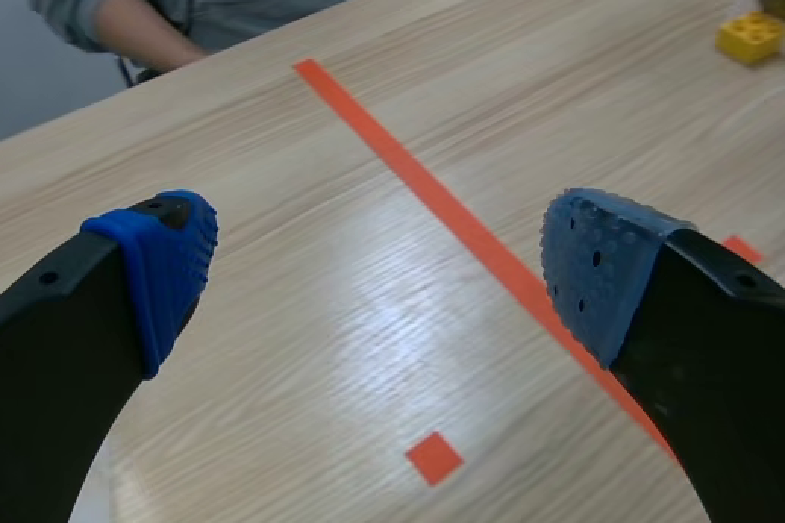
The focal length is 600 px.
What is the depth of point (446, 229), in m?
0.380
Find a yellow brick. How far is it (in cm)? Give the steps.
Pixel: (749, 37)
Edges: (726, 23), (778, 50)
Span in pixels = sqrt((778 - 726)^2 + (50 - 23)^2) = 59 px
Actual span ≈ 4.4 cm
Depth = focal length * actual span / span in pixels = 600 * 4.4 / 59 = 44.7 cm
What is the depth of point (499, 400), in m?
0.302
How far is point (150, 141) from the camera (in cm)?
47.2
